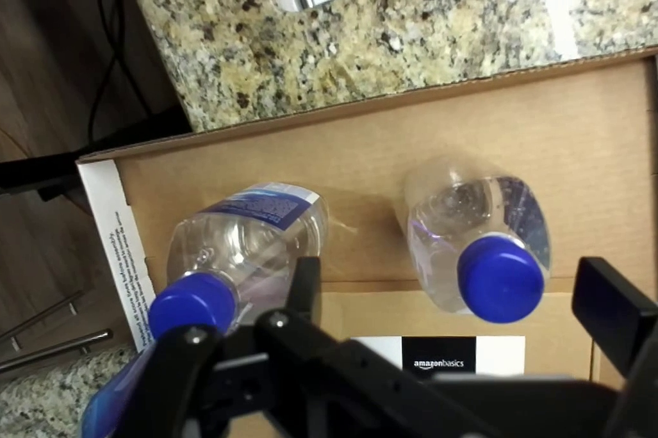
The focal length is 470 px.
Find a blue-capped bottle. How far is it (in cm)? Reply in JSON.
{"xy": [473, 223], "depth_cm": 20.1}
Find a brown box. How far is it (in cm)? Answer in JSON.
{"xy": [587, 123], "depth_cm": 32.9}
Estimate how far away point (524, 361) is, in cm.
34.9
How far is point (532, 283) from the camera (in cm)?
17.1
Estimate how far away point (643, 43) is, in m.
0.317
